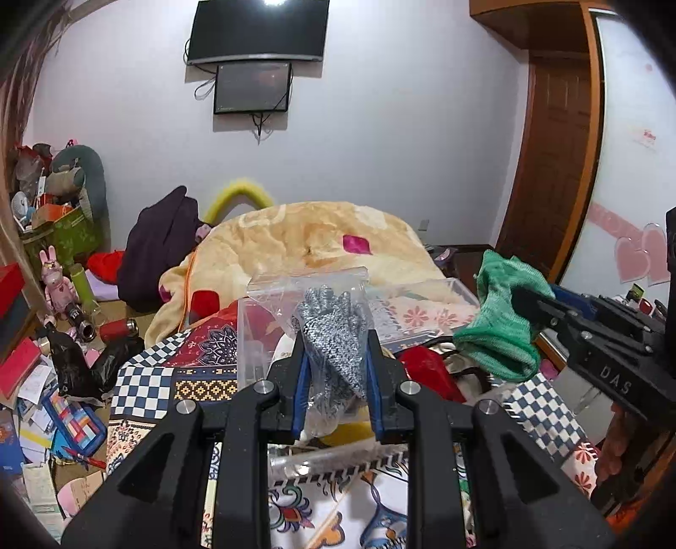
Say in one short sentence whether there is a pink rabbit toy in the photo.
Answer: Yes, there is a pink rabbit toy on the left side.
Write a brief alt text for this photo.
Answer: Gripper at work in a cluttered room
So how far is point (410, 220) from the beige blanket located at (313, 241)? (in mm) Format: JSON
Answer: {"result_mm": 1277}
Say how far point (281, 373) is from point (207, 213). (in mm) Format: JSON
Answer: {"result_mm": 1531}
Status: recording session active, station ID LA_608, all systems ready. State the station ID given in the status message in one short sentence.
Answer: The station ID is LA_608.
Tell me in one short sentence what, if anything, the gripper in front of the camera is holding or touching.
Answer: The gripper is holding a clear plastic bag with a grey speckled knitted item inside.
